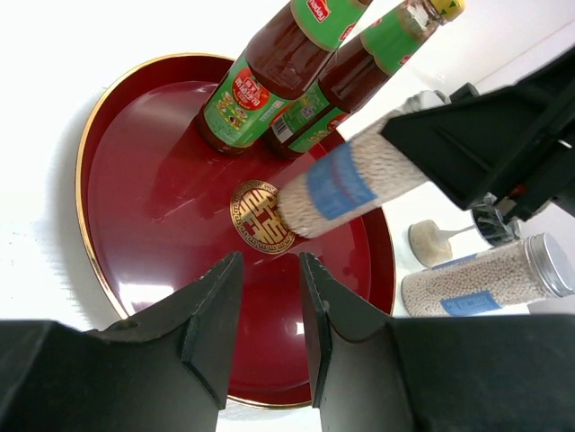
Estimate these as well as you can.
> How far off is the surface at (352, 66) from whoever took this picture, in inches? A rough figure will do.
11 inches
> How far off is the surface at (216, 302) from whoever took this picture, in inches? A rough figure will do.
4 inches
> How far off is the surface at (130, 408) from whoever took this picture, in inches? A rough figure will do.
2 inches
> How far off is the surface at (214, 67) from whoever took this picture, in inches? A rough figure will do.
13 inches
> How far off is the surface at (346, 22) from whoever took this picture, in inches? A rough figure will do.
8 inches
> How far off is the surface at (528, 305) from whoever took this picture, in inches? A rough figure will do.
26 inches
